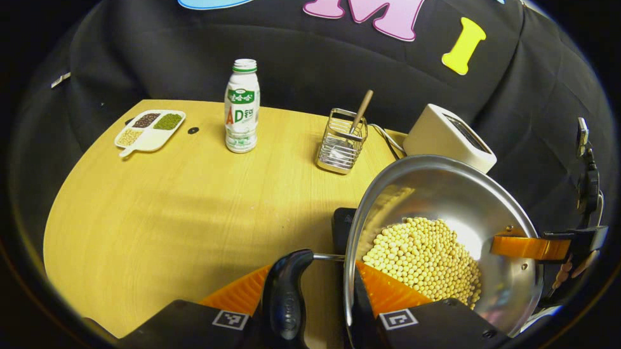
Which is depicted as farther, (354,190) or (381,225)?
(354,190)

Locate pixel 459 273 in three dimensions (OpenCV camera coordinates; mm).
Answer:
(169, 130, 158)

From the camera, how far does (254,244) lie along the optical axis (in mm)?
264

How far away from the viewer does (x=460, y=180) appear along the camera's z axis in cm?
19.5

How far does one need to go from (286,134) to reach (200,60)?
1.250 ft

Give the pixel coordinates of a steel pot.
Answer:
(448,194)

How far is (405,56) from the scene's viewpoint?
475 mm

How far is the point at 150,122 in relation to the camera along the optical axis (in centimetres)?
37.5

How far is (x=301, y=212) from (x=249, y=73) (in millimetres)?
273

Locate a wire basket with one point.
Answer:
(342, 143)

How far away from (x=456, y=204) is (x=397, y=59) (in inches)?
20.76

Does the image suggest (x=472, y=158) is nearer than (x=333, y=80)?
Yes

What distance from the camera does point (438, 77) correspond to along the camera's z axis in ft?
1.702

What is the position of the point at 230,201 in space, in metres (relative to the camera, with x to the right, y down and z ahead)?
(-0.129, 0.050, 0.310)

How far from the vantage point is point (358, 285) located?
0.094 metres

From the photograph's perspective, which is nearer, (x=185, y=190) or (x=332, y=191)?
(x=185, y=190)

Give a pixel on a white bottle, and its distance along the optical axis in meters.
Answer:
(242, 105), 0.314 meters

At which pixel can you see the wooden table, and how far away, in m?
(162, 226), 0.240 m

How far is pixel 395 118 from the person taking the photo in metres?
0.638

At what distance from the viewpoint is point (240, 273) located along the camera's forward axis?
22.6cm

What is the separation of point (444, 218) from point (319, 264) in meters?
0.183
